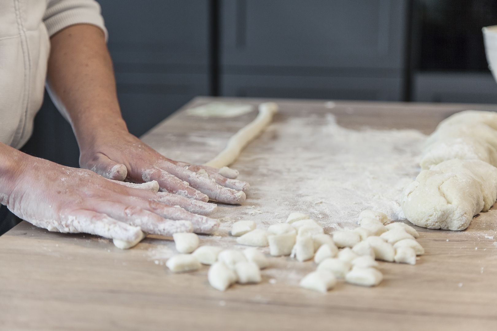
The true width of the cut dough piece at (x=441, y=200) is 8 cm.
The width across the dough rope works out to 2 cm.
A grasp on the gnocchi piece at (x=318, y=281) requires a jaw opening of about 2 cm.
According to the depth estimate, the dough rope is 106 cm from the camera.
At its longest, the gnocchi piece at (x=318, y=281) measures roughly 3 cm.
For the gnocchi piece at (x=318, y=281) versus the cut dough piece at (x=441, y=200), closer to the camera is the gnocchi piece.
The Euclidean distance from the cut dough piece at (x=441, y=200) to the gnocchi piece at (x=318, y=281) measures 18 cm.
